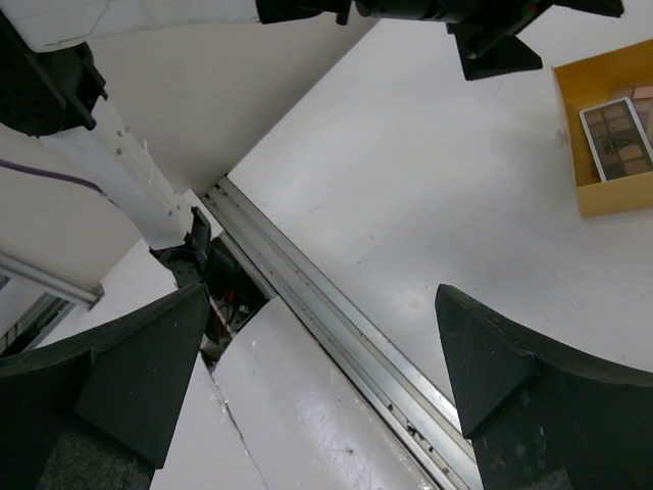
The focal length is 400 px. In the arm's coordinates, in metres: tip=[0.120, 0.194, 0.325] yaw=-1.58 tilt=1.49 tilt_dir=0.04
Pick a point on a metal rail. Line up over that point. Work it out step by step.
Metal rail: at (337, 316)
Where the gripper would land: (492, 431)
Error right in the picture ≈ -0.167 m
Error up in the picture ≈ 0.150 m
Picture right, in the arm's axes = (cos(yaw), sin(yaw)) = (cos(-1.58), sin(-1.58)) = (-0.009, -1.000)
Picture up, in the arm's axes = (-sin(yaw), cos(yaw)) = (1.000, -0.009)
Move = error right × picture right + error up × picture up = -0.167 × (-0.009, -1.000) + 0.150 × (1.000, -0.009) = (0.152, 0.166) m
New position = tip + move = (0.120, 0.194) + (0.152, 0.166) = (0.272, 0.360) m
Length of the move = √(0.152² + 0.166²) = 0.225 m
Lined up to begin with (within 0.02 m)? 0.225 ≥ 0.02, so no
